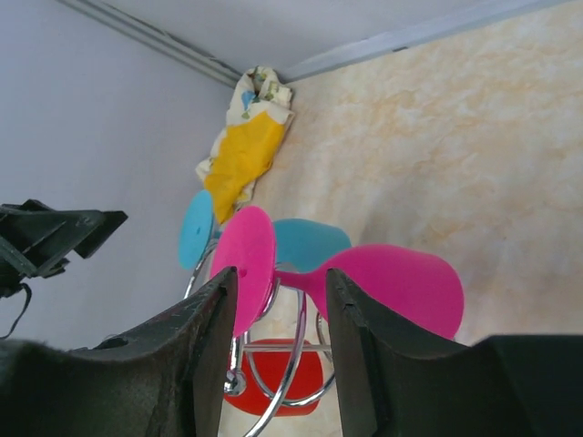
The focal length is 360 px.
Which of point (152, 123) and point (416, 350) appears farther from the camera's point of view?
point (152, 123)

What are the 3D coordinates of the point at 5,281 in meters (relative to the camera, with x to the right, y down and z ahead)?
(-0.307, 0.065, 0.378)

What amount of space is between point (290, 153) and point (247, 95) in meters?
0.184

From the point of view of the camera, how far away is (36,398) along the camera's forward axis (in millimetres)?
33

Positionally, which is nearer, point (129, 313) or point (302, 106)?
point (302, 106)

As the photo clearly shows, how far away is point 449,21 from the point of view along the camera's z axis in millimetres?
452

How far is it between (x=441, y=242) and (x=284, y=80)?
0.547 metres

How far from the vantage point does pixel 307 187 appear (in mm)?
615

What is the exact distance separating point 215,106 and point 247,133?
182mm

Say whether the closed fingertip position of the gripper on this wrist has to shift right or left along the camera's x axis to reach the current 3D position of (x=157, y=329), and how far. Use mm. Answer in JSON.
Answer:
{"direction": "left", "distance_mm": 27}

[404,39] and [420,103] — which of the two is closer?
[420,103]

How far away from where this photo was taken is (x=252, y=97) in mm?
753

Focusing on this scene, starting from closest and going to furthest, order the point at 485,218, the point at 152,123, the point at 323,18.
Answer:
1. the point at 485,218
2. the point at 323,18
3. the point at 152,123

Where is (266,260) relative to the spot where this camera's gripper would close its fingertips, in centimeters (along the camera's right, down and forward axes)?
(-0.9, -0.1, 2.9)

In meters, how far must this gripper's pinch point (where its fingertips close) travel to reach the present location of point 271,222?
0.042

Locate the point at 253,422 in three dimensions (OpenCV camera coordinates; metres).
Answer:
(-0.062, 0.329, 0.579)

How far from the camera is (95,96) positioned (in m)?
0.737

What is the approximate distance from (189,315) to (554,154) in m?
0.365

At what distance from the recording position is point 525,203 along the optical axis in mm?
333

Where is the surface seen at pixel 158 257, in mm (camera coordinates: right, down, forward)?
(-321, 86, 856)

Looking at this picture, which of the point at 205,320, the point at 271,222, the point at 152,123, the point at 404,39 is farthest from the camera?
the point at 152,123

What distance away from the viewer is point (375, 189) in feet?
1.601

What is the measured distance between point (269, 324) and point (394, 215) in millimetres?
296

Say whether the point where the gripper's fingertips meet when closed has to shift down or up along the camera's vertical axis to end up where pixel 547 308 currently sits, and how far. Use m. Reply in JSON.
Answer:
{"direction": "down", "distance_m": 0.054}

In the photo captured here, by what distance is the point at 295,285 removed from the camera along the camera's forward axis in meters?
0.226

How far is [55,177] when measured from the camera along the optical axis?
0.722m

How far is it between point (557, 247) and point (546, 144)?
0.099 m
